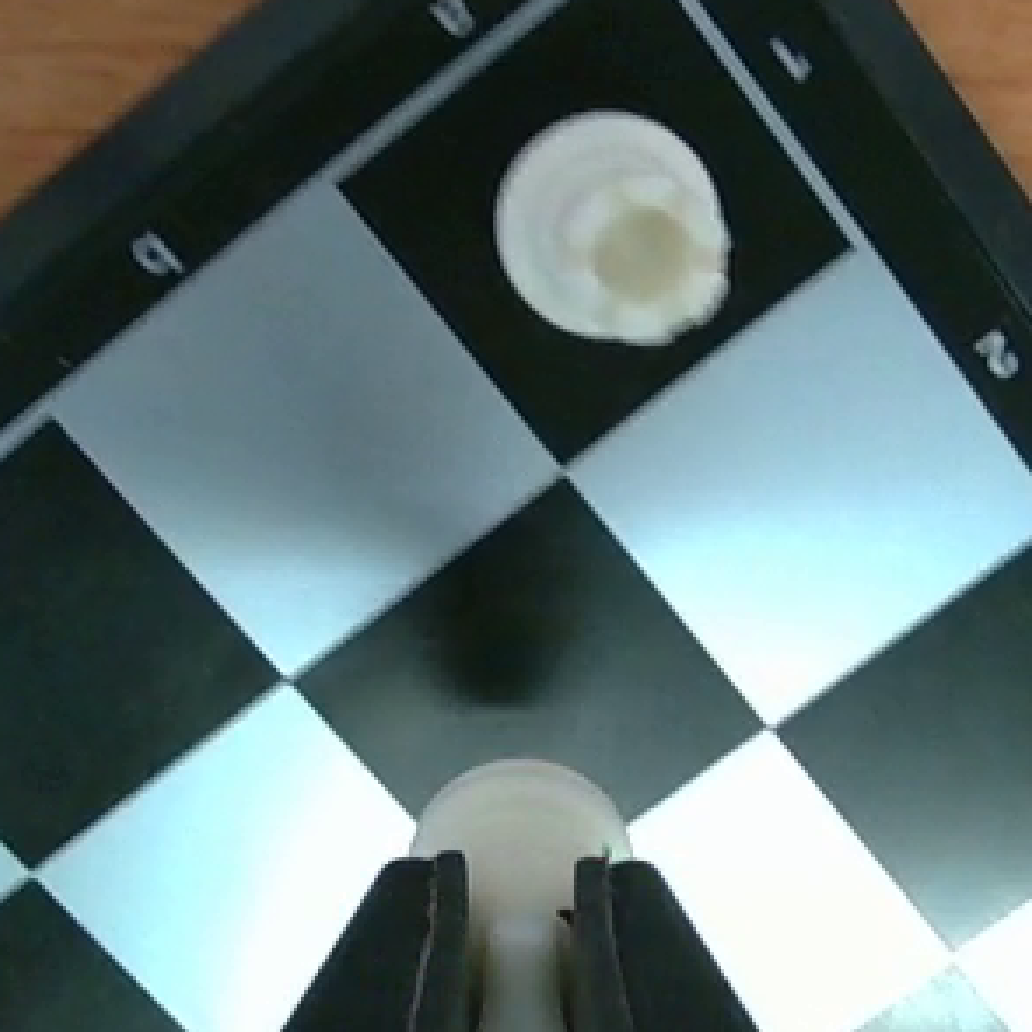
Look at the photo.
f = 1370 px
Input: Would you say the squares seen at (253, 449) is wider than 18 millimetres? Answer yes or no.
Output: yes
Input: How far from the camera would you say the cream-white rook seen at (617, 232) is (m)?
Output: Approximately 0.089 metres.
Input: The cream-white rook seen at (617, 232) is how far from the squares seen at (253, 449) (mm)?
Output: I get 44 millimetres.
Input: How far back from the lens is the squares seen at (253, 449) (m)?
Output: The camera is 0.119 metres from the squares seen at (253, 449).
